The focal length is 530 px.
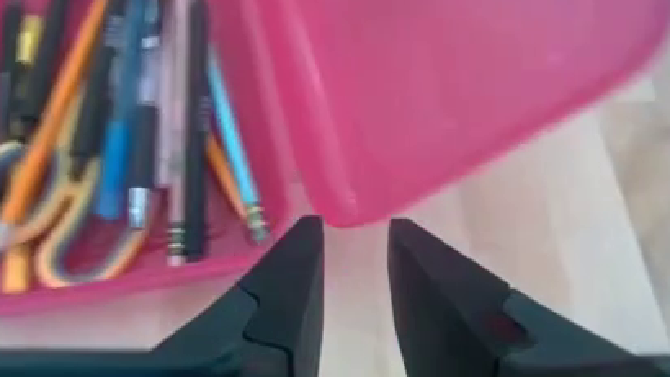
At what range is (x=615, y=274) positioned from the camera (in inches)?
10.58

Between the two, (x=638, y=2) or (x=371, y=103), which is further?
(x=371, y=103)

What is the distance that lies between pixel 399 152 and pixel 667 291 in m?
0.18

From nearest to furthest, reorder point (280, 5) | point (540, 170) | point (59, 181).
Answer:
point (59, 181) < point (280, 5) < point (540, 170)

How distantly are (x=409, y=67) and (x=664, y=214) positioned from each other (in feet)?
0.62

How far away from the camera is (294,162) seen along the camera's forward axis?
0.716 ft

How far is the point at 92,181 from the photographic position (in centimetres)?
21.6

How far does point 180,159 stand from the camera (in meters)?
0.23

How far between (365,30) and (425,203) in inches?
3.79

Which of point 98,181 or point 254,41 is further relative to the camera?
point 254,41

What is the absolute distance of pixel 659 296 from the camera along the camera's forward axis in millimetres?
269

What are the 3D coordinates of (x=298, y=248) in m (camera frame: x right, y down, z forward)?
(-0.006, 0.010, 0.086)

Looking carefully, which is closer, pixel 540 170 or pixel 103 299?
pixel 103 299

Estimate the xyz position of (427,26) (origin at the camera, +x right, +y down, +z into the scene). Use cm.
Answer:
(3.1, -5.5, 17.8)

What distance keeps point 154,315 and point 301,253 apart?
15.6 cm

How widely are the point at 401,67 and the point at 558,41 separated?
0.06m

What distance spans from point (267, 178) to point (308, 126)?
36 millimetres

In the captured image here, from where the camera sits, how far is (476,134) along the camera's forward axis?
0.16m

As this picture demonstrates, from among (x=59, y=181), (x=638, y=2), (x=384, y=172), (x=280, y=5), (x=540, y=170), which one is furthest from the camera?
(x=540, y=170)

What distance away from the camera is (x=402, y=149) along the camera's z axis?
0.18 metres

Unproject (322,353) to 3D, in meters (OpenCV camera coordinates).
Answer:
(-0.005, 0.069, 0.226)

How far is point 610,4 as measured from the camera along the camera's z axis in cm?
13.1

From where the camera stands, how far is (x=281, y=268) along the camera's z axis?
7.8 centimetres
